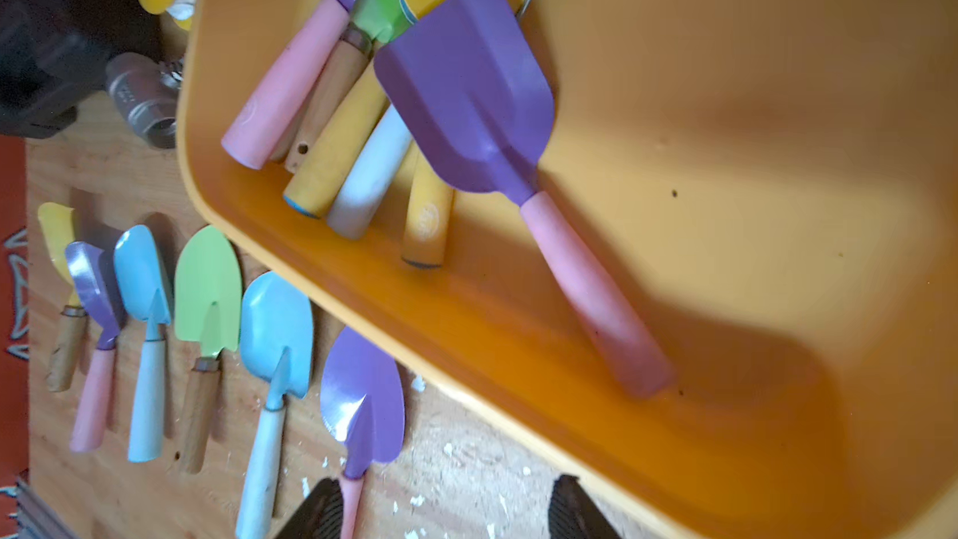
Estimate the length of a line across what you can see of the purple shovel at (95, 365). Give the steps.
True span: about 20.3 cm
Endpoints: (93, 246), (98, 447)
Apparent span = sqrt((98 - 93)^2 + (447 - 246)^2) = 201 px
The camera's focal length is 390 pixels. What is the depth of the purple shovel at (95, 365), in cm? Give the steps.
Depth = focal length * true span / apparent span = 390 * 20.3 / 201 = 39.4 cm
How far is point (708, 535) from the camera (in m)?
0.129
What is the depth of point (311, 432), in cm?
29.7
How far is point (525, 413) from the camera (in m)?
0.156
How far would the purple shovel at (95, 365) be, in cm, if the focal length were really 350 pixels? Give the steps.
Depth = focal length * true span / apparent span = 350 * 20.3 / 201 = 35.3 cm
